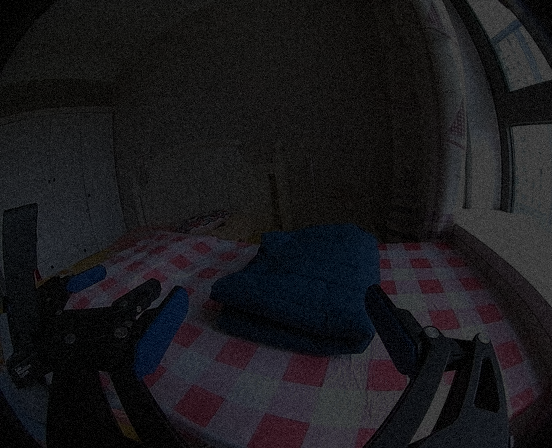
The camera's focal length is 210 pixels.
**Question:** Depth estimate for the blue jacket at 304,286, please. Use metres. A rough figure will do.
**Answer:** 0.29 m.

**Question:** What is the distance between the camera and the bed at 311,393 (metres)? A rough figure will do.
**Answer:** 0.21 m.

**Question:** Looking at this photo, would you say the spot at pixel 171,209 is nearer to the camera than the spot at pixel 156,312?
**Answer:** No.

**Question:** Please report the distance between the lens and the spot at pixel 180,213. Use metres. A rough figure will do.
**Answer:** 1.64 m.

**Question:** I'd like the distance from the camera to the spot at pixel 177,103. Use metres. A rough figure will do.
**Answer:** 1.43 m.

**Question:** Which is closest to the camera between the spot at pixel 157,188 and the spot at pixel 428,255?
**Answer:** The spot at pixel 428,255.

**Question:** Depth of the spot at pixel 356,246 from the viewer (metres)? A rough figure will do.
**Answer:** 0.38 m.

